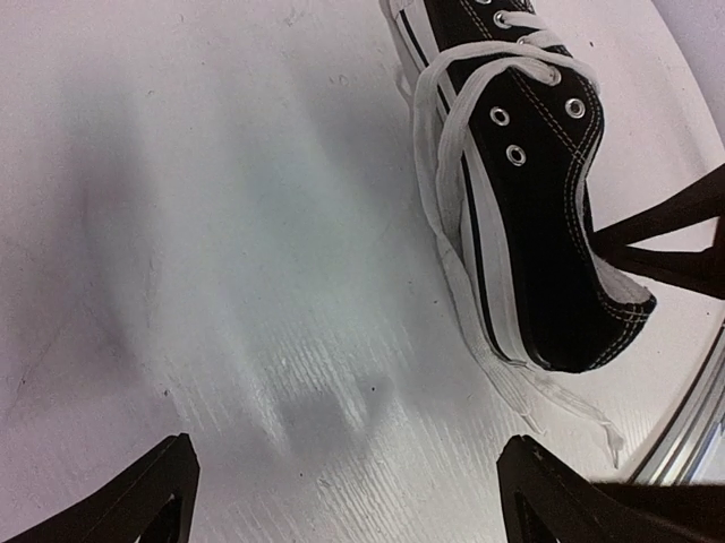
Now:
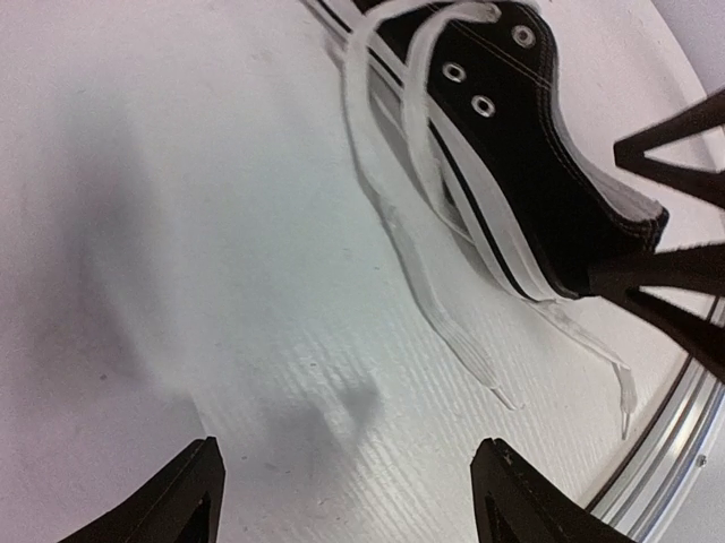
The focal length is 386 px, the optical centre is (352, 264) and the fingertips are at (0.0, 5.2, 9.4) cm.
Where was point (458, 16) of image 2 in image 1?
[518, 66]
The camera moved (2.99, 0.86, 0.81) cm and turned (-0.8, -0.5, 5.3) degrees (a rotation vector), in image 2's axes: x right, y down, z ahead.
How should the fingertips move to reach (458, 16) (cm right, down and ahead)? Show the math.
Match in image 1: (518, 66)
Lens distortion: too large to triangulate
Depth: about 12.4 cm
Right of the camera: about 4.1 cm
Down from the camera: about -9.6 cm
From the fingertips = (right, down, depth) - fingertips = (4.1, -9.6, 12.4) - (0.0, 5.2, 9.4) = (4.1, -14.8, 3.0) cm
Is that point where the fingertips would close? no
